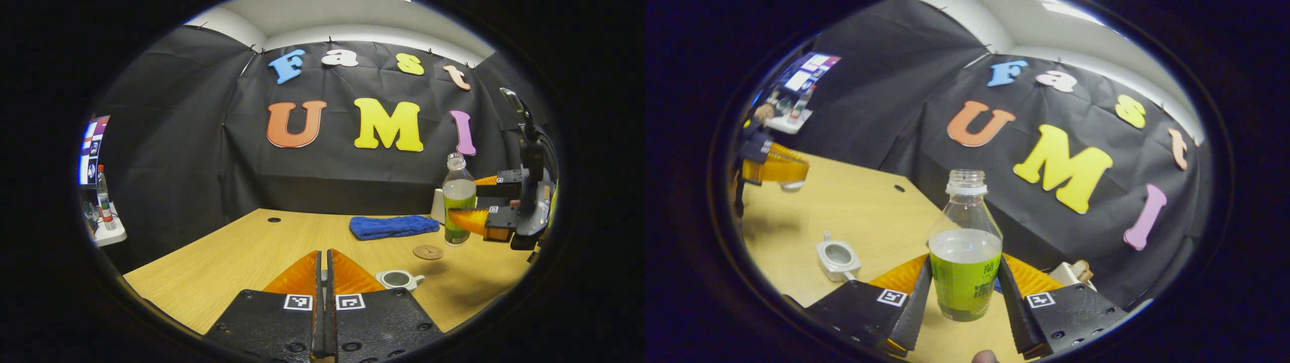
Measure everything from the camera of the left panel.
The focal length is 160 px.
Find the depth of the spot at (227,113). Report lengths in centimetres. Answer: 71.5 cm
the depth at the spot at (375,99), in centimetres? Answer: 66.2 cm
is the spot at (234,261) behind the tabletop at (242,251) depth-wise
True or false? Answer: false
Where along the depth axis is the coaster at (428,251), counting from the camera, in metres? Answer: 0.321 m
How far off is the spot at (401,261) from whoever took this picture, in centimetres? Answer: 30.6 cm
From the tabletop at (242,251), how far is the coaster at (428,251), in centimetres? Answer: 47.5 cm
